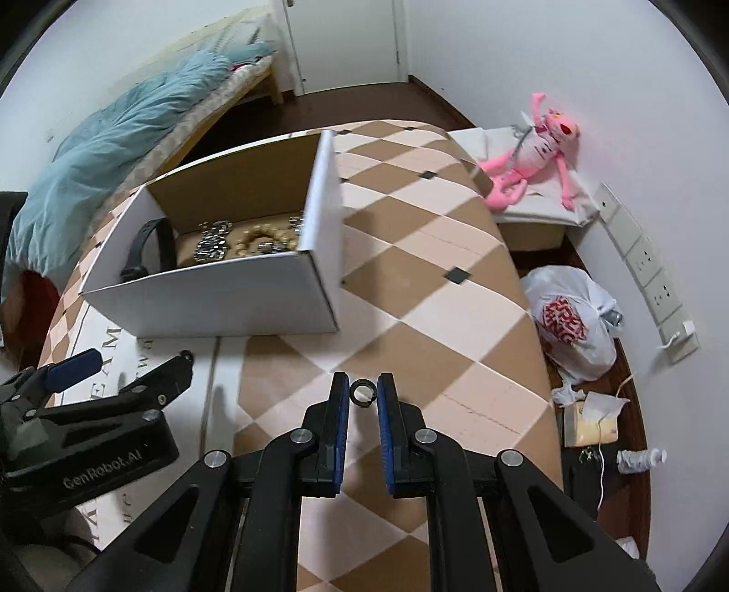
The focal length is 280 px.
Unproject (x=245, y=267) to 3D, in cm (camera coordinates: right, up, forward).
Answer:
(-4.9, 1.8, 11.1)

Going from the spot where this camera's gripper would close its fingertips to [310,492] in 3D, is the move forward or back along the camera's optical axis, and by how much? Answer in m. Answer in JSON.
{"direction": "back", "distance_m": 0.064}

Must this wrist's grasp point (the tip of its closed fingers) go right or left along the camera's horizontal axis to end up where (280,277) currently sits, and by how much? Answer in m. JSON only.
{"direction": "left", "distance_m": 0.036}

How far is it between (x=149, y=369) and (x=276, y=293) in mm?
136

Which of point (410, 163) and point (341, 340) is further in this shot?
point (410, 163)

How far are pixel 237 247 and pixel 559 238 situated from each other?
757 mm

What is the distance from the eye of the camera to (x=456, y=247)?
18.9 cm

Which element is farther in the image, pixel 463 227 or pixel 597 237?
pixel 597 237

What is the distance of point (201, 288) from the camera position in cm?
12.3

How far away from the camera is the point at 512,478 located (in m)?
0.057

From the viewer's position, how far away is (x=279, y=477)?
0.061 meters

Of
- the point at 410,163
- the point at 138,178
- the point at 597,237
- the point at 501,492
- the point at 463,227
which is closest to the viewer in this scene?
the point at 501,492

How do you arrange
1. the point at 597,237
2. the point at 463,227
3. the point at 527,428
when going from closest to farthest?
the point at 527,428, the point at 463,227, the point at 597,237

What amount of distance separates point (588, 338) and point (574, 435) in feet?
0.657

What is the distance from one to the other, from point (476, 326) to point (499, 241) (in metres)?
0.078

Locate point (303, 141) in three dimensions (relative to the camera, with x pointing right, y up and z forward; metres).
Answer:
(-0.042, 0.120, 0.170)

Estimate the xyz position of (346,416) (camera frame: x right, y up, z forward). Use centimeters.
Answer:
(-0.6, -3.9, 9.7)

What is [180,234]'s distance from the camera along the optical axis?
0.771 feet

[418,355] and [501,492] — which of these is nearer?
[501,492]

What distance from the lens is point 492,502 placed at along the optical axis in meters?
0.060

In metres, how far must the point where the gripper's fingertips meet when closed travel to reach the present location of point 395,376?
0.026

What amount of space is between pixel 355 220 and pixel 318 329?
0.099 metres

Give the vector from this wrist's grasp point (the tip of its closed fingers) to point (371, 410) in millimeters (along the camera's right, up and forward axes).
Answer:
(3, -16, 12)

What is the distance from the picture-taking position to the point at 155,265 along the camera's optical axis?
0.662 ft

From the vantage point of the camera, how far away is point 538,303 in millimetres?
518

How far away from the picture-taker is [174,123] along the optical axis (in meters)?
0.546

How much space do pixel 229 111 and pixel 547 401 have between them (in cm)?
275.6
